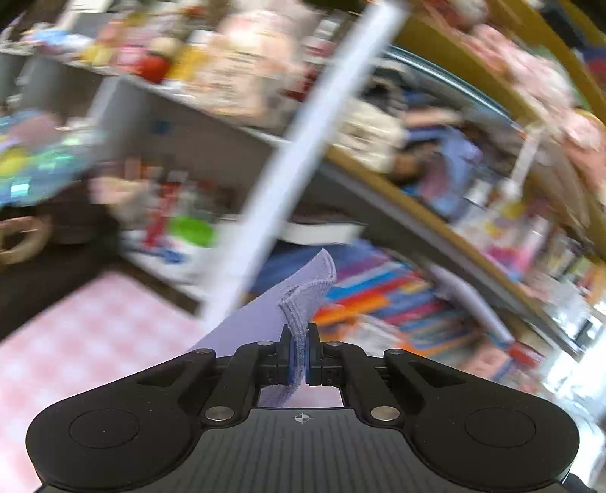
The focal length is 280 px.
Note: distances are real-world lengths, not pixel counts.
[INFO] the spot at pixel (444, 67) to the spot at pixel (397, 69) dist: 0.117 metres
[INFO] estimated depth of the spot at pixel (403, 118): 0.400 metres
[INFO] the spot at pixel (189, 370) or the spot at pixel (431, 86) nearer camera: The spot at pixel (189, 370)
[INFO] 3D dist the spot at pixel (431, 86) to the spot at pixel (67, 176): 0.542 metres
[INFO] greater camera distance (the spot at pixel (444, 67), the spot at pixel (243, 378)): The spot at pixel (444, 67)
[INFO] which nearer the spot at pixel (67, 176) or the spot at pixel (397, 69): The spot at pixel (67, 176)
